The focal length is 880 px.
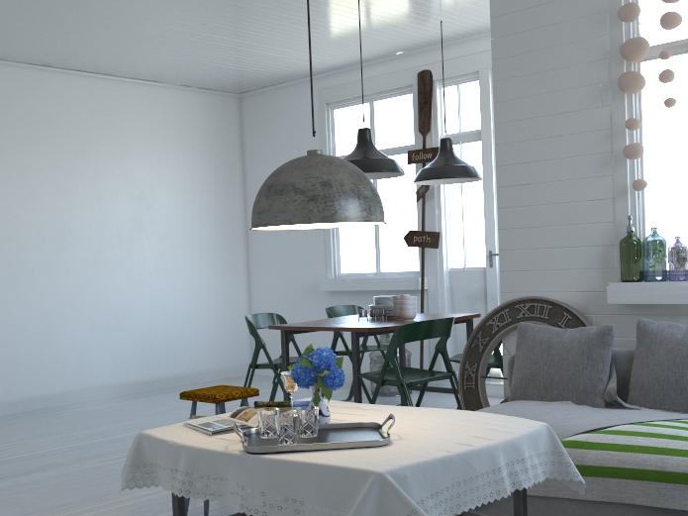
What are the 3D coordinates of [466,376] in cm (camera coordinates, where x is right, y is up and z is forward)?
(88, -85, 631)

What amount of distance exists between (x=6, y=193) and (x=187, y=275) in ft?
8.25

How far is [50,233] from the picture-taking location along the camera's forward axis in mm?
9380

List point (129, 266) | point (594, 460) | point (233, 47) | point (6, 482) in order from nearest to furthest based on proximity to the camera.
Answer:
point (594, 460)
point (6, 482)
point (233, 47)
point (129, 266)

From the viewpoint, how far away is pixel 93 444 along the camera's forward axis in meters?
7.18

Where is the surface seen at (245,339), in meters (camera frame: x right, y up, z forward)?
(-1.29, -1.07, 11.44)

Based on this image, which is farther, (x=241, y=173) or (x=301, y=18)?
(x=241, y=173)

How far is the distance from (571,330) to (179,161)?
6.54 metres

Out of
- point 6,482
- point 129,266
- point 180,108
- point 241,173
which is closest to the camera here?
point 6,482

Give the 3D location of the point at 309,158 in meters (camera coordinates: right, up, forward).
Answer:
(-0.15, 0.41, 3.70)

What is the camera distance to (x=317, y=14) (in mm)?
8036

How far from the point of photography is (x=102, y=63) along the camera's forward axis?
31.0 ft

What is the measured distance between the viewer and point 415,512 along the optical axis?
2.95 metres

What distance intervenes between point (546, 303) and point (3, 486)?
3.89 meters

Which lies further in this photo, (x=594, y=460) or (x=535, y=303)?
(x=535, y=303)

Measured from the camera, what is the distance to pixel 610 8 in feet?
18.7

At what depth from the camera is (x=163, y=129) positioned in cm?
1057

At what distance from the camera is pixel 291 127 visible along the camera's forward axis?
10901mm

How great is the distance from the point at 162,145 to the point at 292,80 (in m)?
1.77

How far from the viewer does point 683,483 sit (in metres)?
3.99

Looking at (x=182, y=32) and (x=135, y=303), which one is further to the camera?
(x=135, y=303)

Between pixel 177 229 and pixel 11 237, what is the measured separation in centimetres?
218

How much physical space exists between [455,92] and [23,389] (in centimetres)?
552
